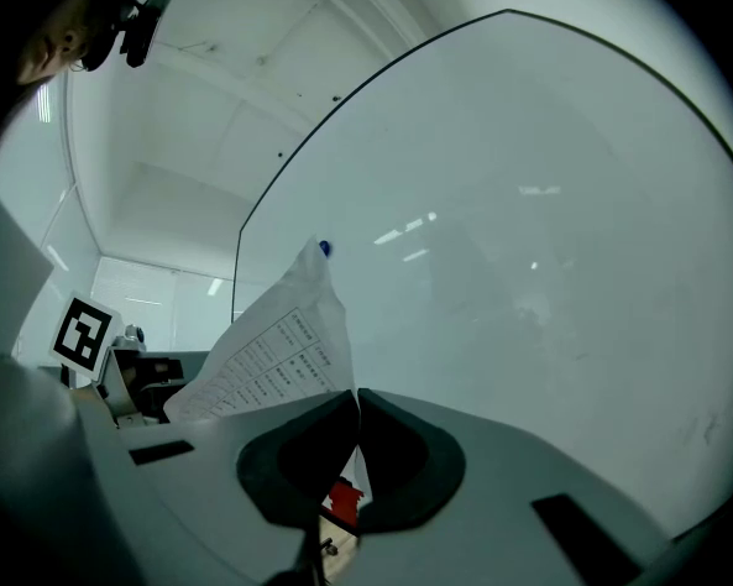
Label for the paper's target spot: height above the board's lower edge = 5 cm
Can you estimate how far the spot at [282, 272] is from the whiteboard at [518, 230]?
About 39.2 cm.
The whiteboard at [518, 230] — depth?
It's about 12.8 cm away.
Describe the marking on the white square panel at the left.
A black-and-white fiducial marker pattern
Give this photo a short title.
Gripper at a whiteboard
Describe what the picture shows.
A wrist or hand-held gripper with dark jaws faces a large whiteboard, where a printed sheet of paper hangs by a blue magnet in a white room.
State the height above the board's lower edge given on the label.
The label gives a height of 5 cm.
